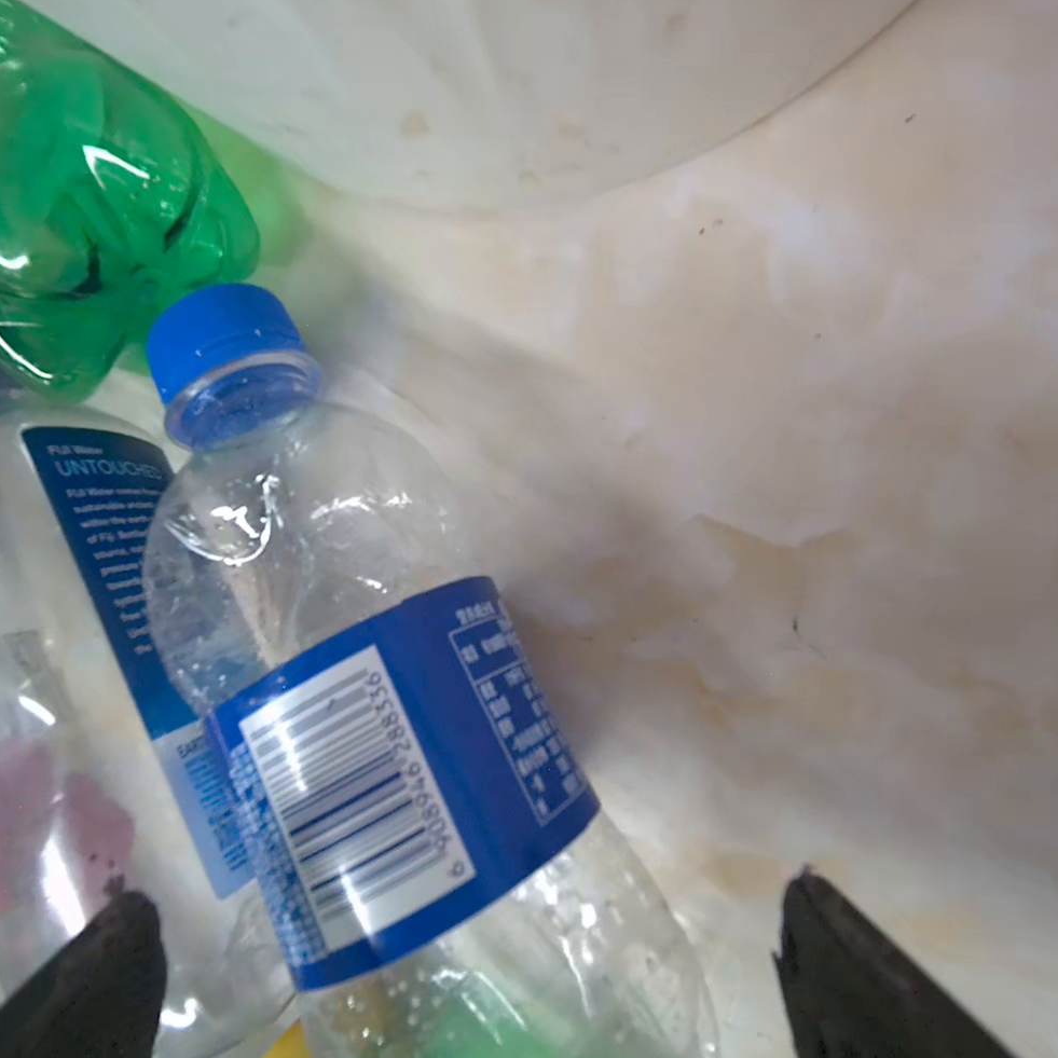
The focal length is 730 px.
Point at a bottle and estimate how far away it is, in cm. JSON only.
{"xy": [502, 991], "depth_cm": 9.9}
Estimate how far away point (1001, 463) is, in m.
0.124
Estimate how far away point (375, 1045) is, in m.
0.102
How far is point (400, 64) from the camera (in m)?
0.094
